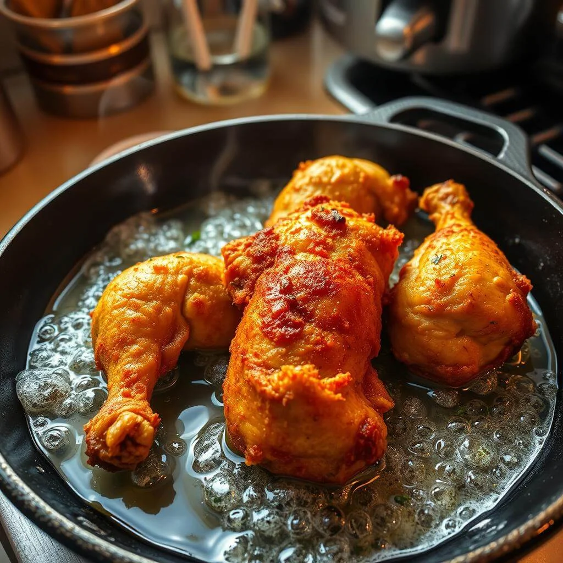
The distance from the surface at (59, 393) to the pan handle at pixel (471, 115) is 278 mm.
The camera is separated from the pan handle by 523 mm.
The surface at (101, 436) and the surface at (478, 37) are 351 mm apart.
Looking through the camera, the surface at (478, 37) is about 576 mm away.
